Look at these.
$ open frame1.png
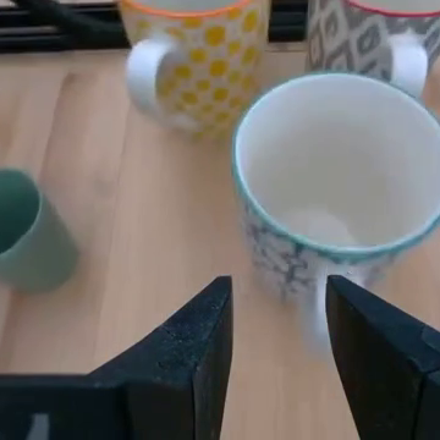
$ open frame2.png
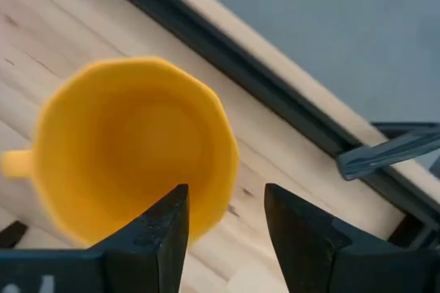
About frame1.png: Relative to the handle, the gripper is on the left.
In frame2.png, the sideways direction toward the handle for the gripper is left.
